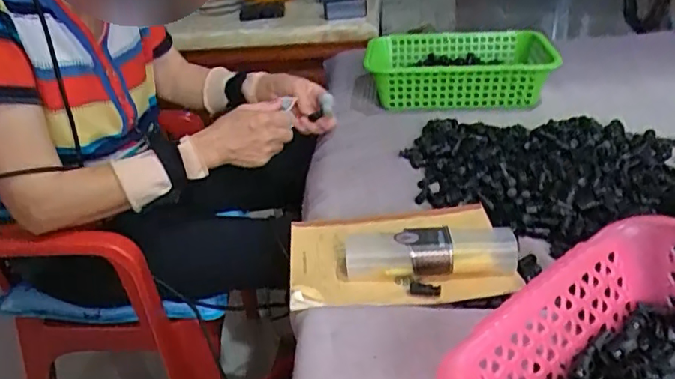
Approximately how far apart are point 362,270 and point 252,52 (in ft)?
4.35

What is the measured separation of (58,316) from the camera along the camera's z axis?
2.653 feet

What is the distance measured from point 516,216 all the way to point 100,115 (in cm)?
54.4

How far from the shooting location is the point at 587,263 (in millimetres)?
395

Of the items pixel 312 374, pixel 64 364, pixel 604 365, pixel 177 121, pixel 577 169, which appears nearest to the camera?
pixel 604 365

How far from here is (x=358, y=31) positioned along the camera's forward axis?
5.154 ft

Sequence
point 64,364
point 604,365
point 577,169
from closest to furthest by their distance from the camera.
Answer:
point 604,365
point 577,169
point 64,364

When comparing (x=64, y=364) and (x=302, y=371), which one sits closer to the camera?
(x=302, y=371)

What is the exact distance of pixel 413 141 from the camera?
801 mm

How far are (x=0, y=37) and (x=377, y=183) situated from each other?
18.33 inches

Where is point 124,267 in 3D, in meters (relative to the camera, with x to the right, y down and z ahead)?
(-0.278, 0.101, 0.713)

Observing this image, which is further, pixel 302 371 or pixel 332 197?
pixel 332 197

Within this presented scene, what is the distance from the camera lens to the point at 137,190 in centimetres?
70.0

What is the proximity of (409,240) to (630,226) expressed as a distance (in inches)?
7.28

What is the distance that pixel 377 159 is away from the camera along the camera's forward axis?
2.509 ft

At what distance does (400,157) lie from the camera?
76.0 centimetres

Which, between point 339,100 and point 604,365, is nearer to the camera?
point 604,365

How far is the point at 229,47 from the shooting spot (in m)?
1.76

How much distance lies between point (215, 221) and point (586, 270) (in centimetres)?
56.0

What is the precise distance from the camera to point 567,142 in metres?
0.69

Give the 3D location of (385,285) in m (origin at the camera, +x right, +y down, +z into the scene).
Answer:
(0.044, 0.089, 0.517)

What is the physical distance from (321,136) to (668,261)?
51.5 centimetres

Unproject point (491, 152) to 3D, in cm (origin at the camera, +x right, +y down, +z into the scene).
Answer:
(19.3, -4.6, 71.6)
